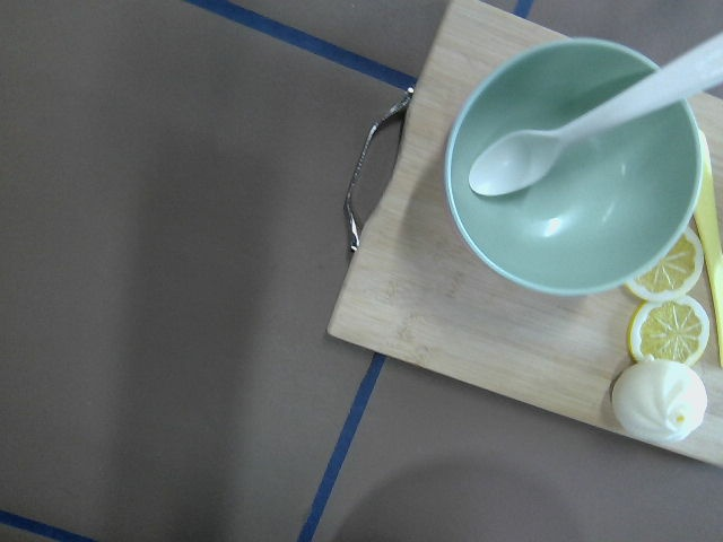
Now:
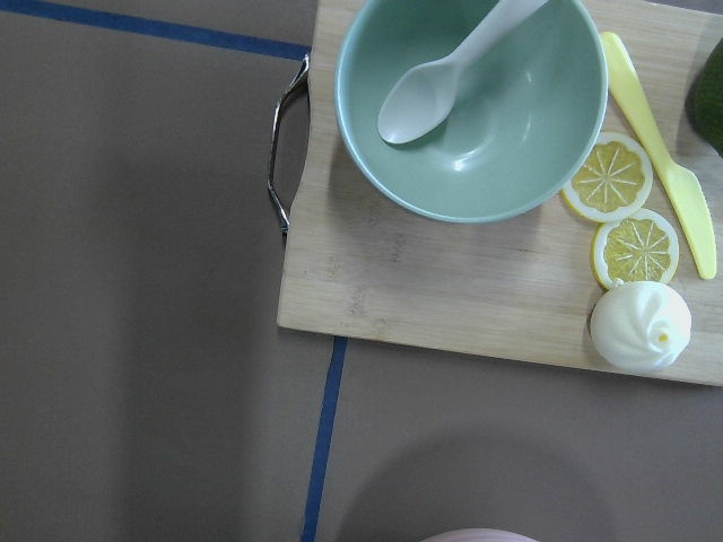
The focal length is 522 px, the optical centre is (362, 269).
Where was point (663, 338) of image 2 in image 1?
[680, 419]
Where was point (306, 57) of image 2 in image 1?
[411, 88]
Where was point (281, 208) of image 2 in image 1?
[354, 225]
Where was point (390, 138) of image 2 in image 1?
[476, 187]
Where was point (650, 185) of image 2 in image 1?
[697, 275]
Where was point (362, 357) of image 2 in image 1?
[396, 376]
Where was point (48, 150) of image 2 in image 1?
[142, 123]
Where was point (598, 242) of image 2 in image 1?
[638, 317]
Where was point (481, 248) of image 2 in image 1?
[531, 301]
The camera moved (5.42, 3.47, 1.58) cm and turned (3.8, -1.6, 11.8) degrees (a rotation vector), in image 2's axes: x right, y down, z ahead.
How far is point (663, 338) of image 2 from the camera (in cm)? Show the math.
Same point in image 1: (680, 419)
Lens distortion: small
Corrected for the turn = (680, 419) rotated by (-3.8, 1.6, -11.8) degrees = (735, 387)
Parallax in x = 735 − 663 = 72 px
Pixels from centre = 735 − 362 = 373 px
Depth = (focal length × move right − pixels from centre × move ahead) ÷ parallax = (522 × 5.42 − 373 × 1.58) ÷ 72 = (2829.24 − 589.34) ÷ 72 = 2239.9 ÷ 72 = 31.1 cm
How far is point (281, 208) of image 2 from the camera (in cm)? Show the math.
Same point in image 1: (354, 225)
Lens distortion: small
Corrected for the turn = (354, 225) rotated by (-3.8, 1.6, -11.8) degrees = (363, 261)
Parallax in x = 363 − 281 = 82 px
Pixels from centre = 363 − 362 = 1 px
Depth = (focal length × move right − pixels from centre × move ahead) ÷ parallax = (522 × 5.42 − 1 × 1.58) ÷ 82 = (2829.24 − 1.58) ÷ 82 = 2827.66 ÷ 82 = 34.5 cm
